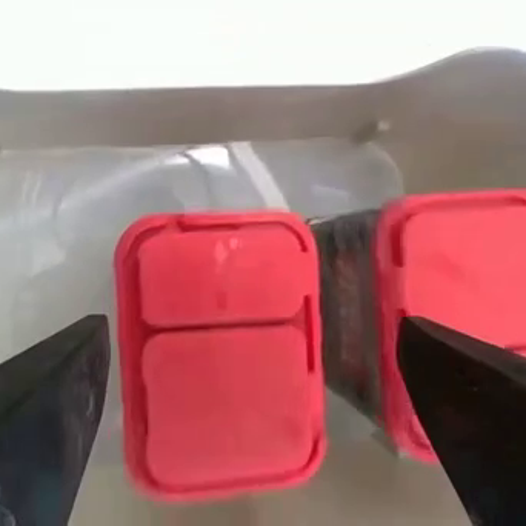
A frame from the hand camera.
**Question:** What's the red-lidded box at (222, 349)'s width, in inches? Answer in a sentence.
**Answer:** A grasp on the red-lidded box at (222, 349) requires a jaw opening of about 1.8 inches.

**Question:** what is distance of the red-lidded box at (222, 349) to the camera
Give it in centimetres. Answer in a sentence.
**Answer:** The distance between the lens and the red-lidded box at (222, 349) is 11.4 centimetres.

